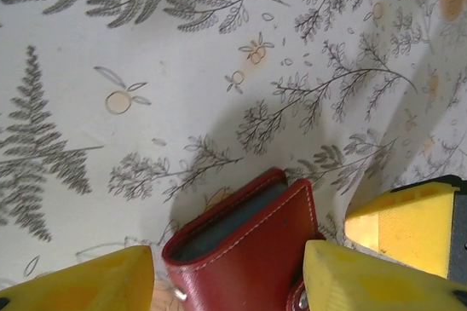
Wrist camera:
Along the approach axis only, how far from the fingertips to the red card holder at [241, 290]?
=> 2.3 cm
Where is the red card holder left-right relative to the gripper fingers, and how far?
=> right: 0.6 cm
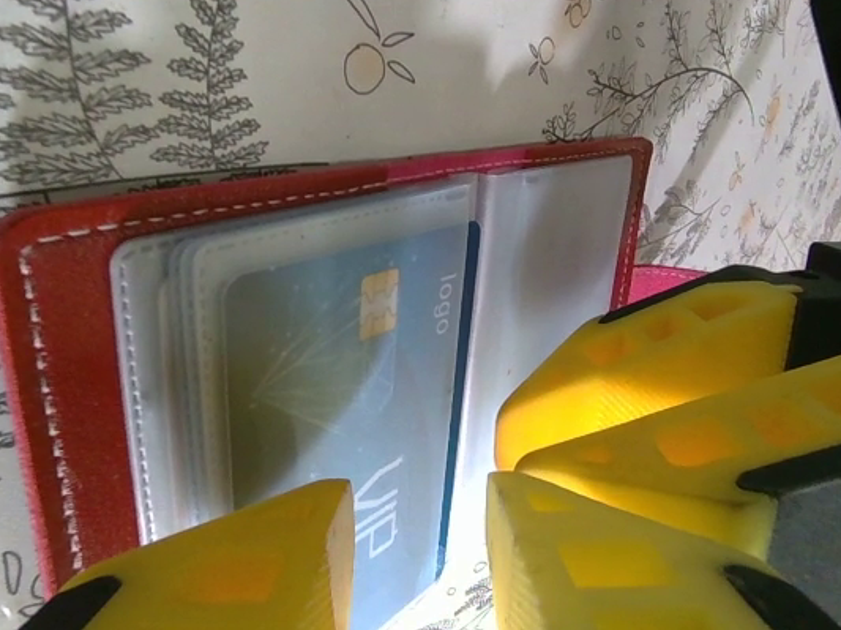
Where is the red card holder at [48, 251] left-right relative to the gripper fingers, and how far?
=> left: 4.2 cm
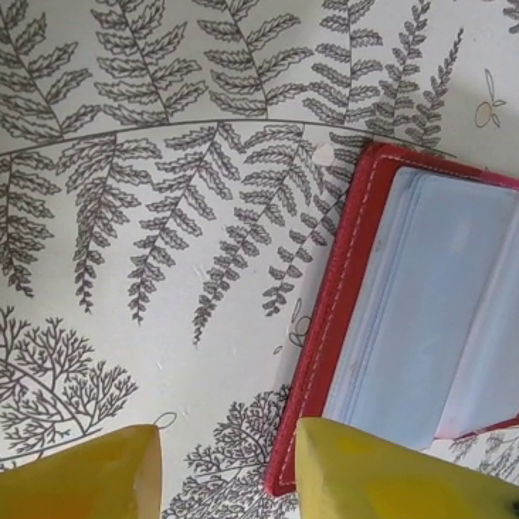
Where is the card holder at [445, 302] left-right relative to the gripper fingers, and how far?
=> right: 6.9 cm
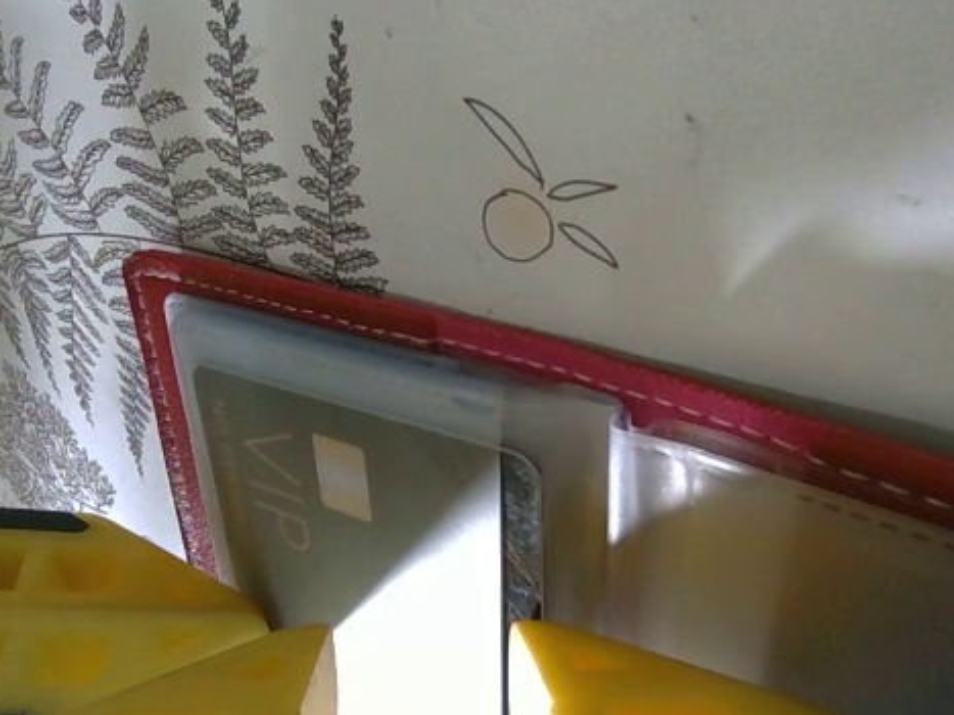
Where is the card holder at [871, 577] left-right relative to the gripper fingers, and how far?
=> right: 3.9 cm
